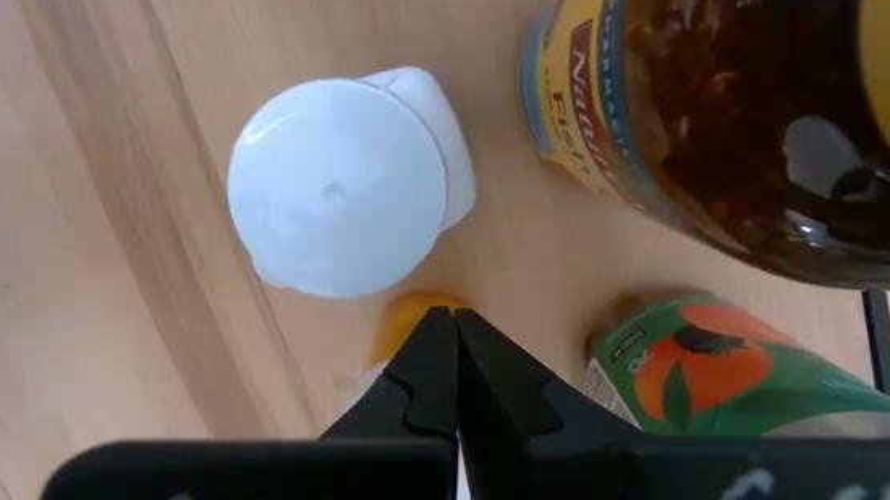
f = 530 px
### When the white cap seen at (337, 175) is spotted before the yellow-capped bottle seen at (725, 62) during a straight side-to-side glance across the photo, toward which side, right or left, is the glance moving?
Right

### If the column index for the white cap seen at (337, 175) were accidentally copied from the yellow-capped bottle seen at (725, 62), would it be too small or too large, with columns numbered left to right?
Too large

